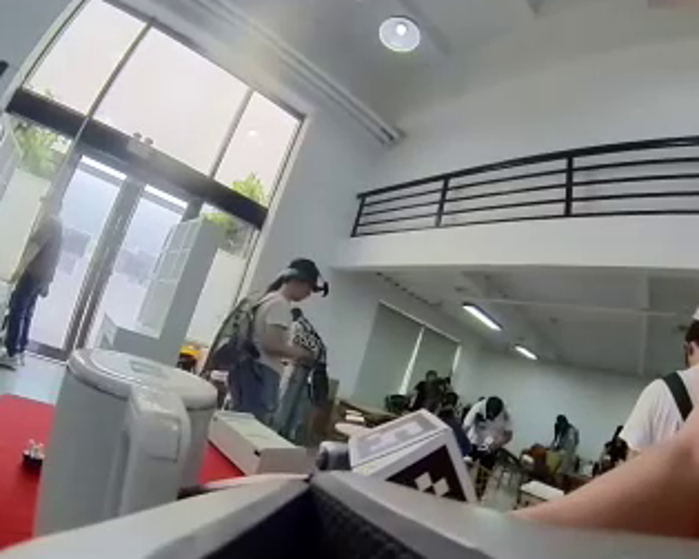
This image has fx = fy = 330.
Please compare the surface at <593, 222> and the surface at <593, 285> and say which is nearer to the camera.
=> surface at <593, 222>
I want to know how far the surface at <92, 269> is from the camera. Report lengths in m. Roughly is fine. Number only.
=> 2.9
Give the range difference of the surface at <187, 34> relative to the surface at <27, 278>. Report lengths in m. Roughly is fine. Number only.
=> 1.0
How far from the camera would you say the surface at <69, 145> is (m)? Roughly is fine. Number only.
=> 2.7
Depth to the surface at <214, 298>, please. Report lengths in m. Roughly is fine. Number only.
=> 3.8
